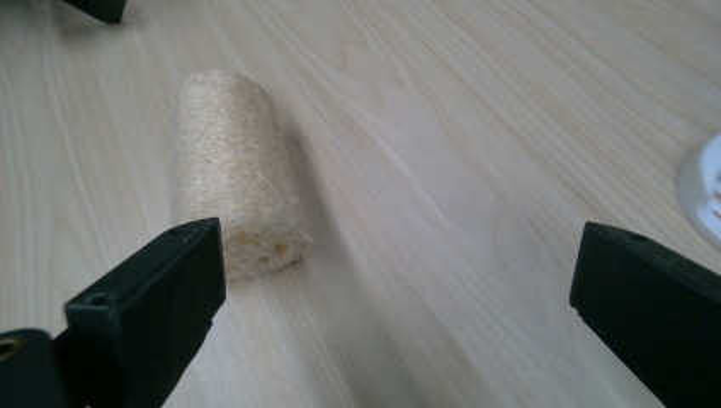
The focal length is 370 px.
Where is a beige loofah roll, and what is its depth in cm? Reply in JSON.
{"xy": [233, 177], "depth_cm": 12.7}
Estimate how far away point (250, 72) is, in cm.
22.0
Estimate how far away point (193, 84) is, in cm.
15.0
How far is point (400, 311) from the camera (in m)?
0.151
